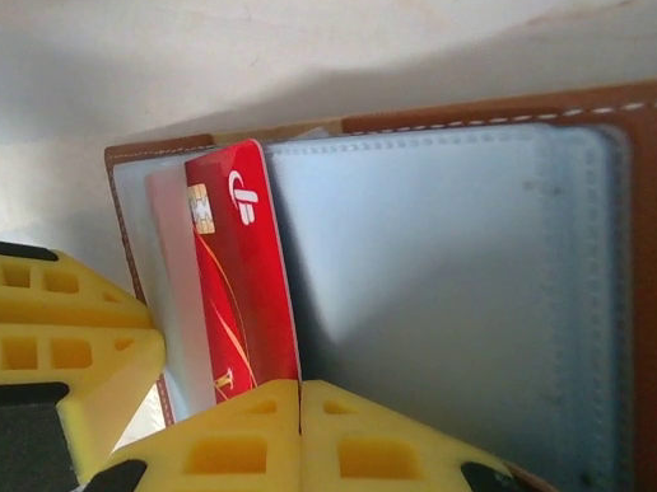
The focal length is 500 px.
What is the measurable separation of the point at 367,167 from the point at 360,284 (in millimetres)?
21

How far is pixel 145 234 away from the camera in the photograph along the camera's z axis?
0.14 meters

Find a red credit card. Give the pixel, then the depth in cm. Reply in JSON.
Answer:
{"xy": [241, 267], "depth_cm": 10.3}

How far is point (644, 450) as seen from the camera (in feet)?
0.23

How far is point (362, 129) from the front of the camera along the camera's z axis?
0.10m

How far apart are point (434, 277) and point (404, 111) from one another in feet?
0.11

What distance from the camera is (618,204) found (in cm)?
6.4

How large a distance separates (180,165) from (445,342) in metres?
0.07

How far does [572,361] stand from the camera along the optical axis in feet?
0.23

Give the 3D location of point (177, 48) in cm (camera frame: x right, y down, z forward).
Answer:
(-3.8, -5.0, 12.3)

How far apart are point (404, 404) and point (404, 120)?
52 millimetres

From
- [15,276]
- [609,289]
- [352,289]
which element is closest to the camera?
[609,289]

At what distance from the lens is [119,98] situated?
144mm

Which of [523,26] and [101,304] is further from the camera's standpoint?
[101,304]

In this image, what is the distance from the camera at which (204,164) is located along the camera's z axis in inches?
4.05

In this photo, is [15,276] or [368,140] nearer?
[368,140]

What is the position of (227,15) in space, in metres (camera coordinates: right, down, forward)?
(-0.023, -0.053, 0.111)

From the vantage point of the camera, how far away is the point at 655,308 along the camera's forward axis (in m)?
0.07
